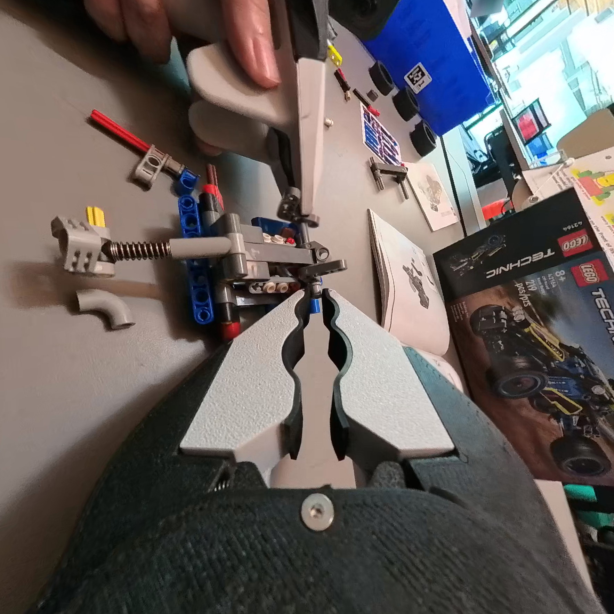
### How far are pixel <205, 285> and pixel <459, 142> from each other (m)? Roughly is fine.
0.85 m

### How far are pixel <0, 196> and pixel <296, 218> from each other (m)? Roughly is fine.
0.11 m

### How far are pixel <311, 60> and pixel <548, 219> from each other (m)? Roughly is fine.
0.27 m

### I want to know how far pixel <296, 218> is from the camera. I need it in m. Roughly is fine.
0.15 m

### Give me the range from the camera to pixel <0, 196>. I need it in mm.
105 mm

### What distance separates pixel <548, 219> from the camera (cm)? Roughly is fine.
26 cm

